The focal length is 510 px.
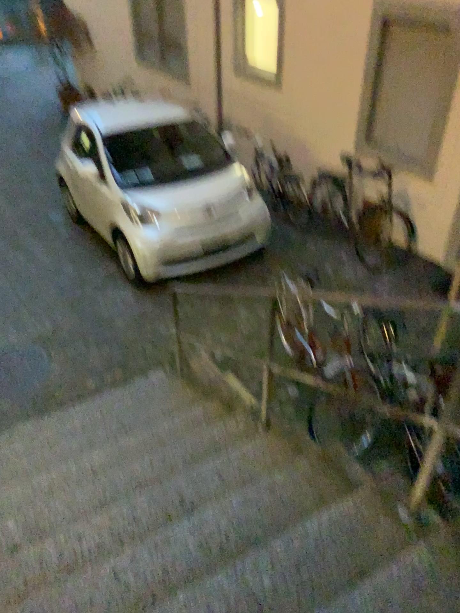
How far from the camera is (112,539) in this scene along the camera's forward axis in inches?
85.6

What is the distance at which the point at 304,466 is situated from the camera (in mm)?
2395

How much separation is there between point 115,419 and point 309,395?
4.99 ft

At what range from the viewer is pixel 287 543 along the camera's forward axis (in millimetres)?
1763

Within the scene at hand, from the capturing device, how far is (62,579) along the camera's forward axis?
2.00 metres

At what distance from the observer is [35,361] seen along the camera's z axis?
4656mm

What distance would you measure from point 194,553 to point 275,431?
1851 millimetres

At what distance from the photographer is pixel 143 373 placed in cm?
442

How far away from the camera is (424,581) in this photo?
150 cm

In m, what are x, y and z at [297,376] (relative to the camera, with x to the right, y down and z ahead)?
(0.58, 0.65, 4.28)

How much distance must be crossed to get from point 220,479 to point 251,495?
30 centimetres

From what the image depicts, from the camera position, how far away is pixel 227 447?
9.02 ft

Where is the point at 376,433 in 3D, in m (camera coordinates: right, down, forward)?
(1.07, 0.97, 3.67)

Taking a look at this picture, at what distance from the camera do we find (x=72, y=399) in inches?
166

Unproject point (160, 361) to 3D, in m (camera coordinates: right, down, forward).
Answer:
(-0.62, 0.56, 4.55)

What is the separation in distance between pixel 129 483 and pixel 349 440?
1.71m

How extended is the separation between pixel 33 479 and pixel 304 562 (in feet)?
6.28
